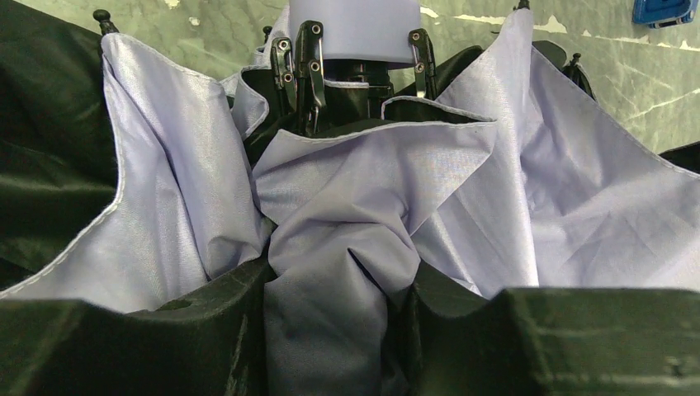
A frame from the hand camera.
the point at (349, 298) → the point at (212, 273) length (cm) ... 5.1
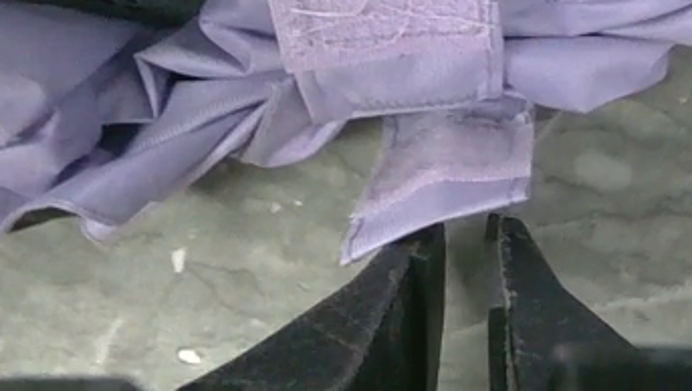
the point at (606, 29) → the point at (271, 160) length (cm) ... 5.7
